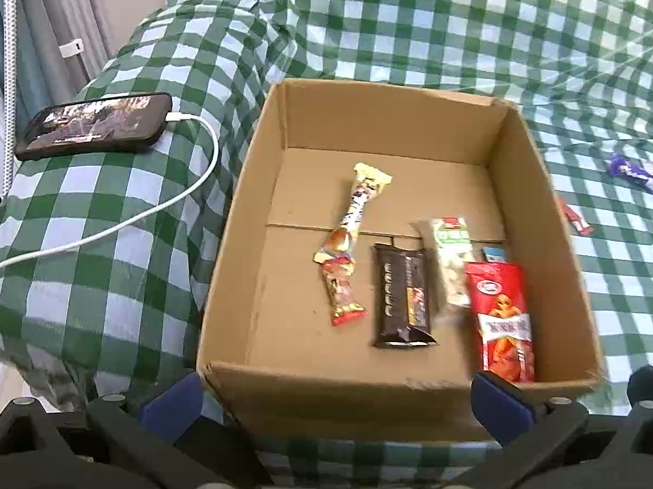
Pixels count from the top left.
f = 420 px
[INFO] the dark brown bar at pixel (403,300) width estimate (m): 0.048
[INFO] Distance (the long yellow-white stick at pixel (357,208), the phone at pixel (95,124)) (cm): 26.6
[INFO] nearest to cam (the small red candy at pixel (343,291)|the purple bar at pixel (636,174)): small red candy
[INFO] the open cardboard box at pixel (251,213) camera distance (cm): 36.5
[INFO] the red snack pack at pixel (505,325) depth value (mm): 341
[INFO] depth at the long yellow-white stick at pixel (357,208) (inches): 15.9
